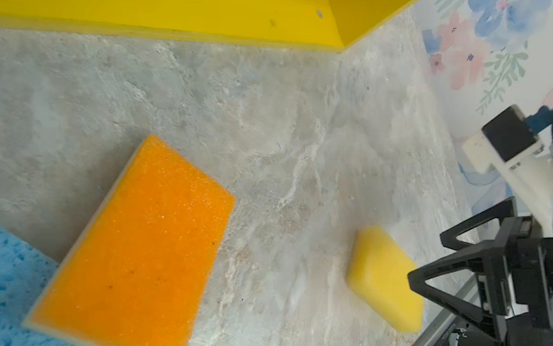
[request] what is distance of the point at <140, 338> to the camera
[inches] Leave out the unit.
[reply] 7.1
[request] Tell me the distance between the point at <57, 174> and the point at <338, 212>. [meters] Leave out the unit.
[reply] 0.243
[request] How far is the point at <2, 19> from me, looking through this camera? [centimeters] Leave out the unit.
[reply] 21.4
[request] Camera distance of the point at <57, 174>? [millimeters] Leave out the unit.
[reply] 213
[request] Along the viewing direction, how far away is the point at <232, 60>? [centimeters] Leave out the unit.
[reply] 32.1
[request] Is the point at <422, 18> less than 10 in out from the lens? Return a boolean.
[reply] False
